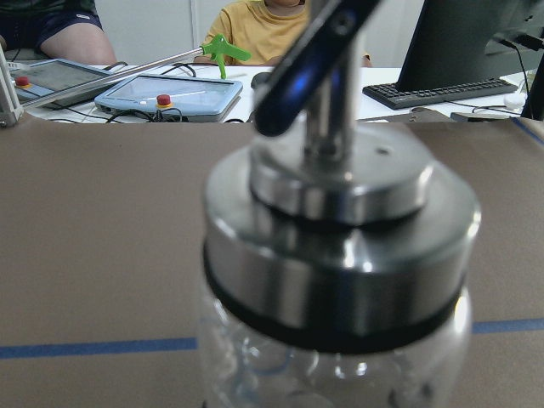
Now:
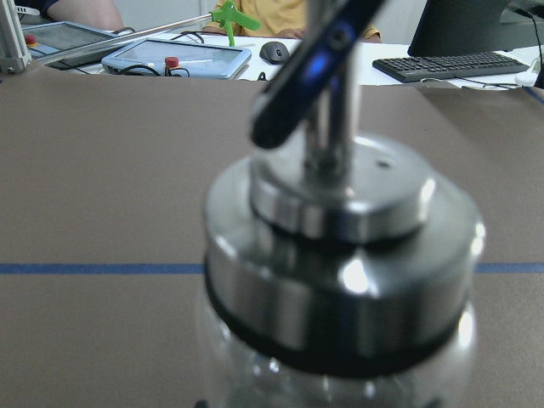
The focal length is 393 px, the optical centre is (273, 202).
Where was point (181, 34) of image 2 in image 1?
[173, 66]
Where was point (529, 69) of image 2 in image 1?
[518, 90]
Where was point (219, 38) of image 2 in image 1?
[211, 69]
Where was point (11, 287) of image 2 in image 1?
[4, 374]
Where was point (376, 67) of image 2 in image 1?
[365, 94]
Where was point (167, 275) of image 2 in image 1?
[160, 353]
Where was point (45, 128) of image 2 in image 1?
[38, 188]
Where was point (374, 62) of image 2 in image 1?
[364, 88]
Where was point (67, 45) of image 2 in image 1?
[60, 85]
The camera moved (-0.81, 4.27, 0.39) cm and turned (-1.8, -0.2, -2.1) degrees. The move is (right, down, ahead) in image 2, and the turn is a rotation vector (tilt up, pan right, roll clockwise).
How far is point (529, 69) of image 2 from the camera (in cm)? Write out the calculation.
Match in image 1: (518, 90)
Lens distortion: small
Corrected for the turn = (518, 90) rotated by (1.8, 0.2, 2.1) degrees = (526, 85)
Shift in y = 85 - 69 = 16 px
Pixels from centre = 85 - 202 = -117 px
Depth = (focal length * move down - pixels from centre * move ahead) / shift = (393 * 4.27 - (-117) * 0.39) / 16 = (1678.11 - (-45.63)) / 16 = 1723.74 / 16 = 107.7 cm
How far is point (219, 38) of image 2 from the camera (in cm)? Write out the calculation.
Match in image 1: (211, 69)
Lens distortion: small
Corrected for the turn = (211, 69) rotated by (1.8, 0.2, 2.1) degrees = (217, 53)
Shift in y = 53 - 38 = 15 px
Pixels from centre = 53 - 202 = -149 px
Depth = (focal length * move down - pixels from centre * move ahead) / shift = (393 * 4.27 - (-149) * 0.39) / 15 = (1678.11 - (-58.11)) / 15 = 1736.22 / 15 = 115.7 cm
